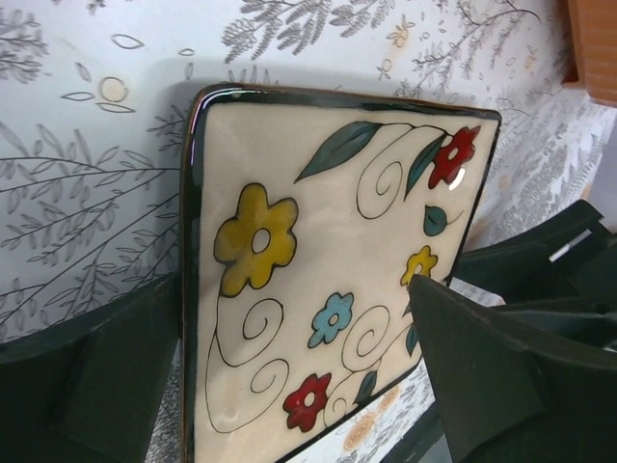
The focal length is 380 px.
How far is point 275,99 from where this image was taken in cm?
13.1

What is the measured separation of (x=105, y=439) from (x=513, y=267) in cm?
30.8

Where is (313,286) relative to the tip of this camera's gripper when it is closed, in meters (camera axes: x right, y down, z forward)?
(0.008, 0.008, 0.040)

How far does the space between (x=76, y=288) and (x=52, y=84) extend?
65 mm

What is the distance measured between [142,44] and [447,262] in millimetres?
240

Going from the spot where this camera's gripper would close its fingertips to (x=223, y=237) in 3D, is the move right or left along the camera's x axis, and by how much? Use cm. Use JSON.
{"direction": "left", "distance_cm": 2.7}

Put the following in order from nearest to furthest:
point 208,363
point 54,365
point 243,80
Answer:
point 54,365 < point 243,80 < point 208,363

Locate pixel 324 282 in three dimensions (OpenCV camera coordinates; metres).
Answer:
(0.012, 0.024, 0.194)

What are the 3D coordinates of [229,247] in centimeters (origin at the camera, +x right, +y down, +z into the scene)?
(-2.7, 0.5, 14.3)

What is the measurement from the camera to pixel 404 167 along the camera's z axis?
0.20 metres

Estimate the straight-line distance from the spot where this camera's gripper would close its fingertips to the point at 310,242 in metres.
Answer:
0.03

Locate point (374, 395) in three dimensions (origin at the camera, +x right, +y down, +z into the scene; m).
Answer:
(0.056, 0.123, 0.287)

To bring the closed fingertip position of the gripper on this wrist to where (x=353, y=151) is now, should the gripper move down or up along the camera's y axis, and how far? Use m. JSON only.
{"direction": "up", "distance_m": 0.055}

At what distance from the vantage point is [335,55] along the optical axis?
0.514 feet

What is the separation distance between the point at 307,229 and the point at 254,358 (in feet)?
0.22

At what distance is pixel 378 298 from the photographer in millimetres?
236

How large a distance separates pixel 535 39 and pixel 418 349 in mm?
244

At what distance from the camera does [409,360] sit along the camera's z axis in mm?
303

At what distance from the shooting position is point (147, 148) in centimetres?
12.3

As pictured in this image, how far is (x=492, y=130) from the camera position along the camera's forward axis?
0.784 ft

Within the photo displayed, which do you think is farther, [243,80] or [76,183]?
[243,80]

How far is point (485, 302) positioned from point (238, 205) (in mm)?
371

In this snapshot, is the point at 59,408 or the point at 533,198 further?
the point at 533,198

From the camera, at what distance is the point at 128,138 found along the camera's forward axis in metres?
0.12

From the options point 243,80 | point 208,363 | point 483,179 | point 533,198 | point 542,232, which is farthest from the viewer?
point 533,198

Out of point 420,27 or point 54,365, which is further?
point 420,27

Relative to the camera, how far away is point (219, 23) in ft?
0.40
